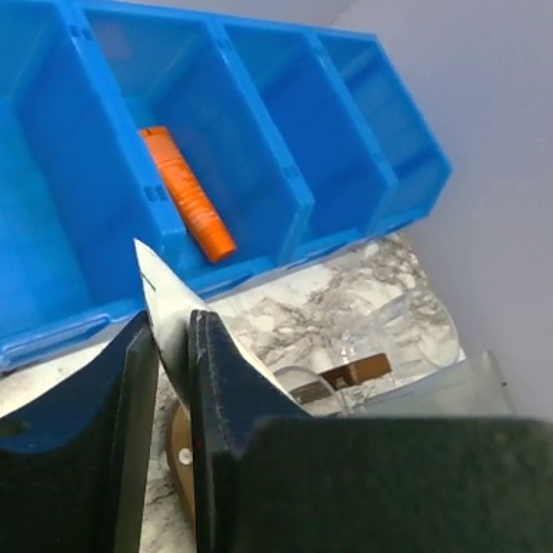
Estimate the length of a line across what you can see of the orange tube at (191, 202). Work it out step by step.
Real size ≈ 15.0 cm
Edge pixels: (147, 128), (224, 256)
Size in the image = √((224 − 147)² + (256 − 128)²) = 149 px
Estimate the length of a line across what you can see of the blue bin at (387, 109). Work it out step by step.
Real size ≈ 24.0 cm
Edge pixels: (365, 35), (418, 219)
Size in the image = √((418 − 365)² + (219 − 35)²) = 191 px
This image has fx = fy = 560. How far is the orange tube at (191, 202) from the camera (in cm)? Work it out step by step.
Distance = focal length × real size ÷ size in the image = 560 × 15.0 ÷ 149 = 56.4 cm
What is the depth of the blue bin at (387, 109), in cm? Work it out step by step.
Distance = focal length × real size ÷ size in the image = 560 × 24.0 ÷ 191 = 70.4 cm
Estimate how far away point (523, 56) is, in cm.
67.3
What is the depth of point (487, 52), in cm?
70.2
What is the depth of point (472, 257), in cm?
75.3
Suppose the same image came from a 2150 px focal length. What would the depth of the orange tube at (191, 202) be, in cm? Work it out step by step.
Distance = focal length × real size ÷ size in the image = 2150 × 15.0 ÷ 149 = 216.4 cm
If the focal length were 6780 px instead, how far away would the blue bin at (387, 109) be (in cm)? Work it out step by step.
Distance = focal length × real size ÷ size in the image = 6780 × 24.0 ÷ 191 = 851.9 cm
